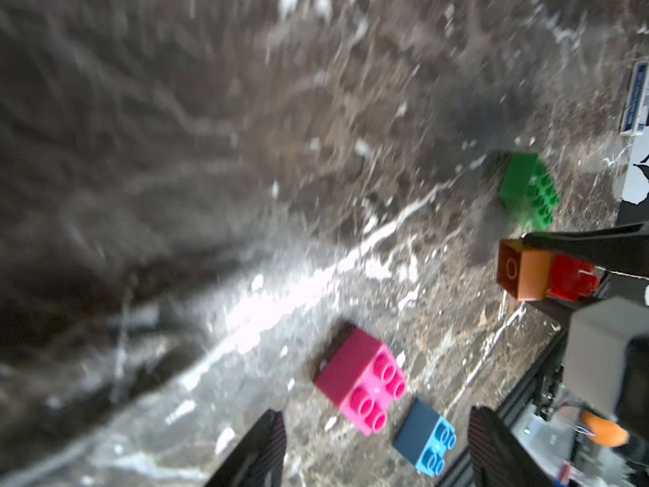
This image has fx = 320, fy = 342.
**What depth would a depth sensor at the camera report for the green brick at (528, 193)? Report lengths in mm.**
226mm

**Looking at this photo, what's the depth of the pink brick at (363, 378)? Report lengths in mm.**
139mm

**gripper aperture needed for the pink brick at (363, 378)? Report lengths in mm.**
35mm

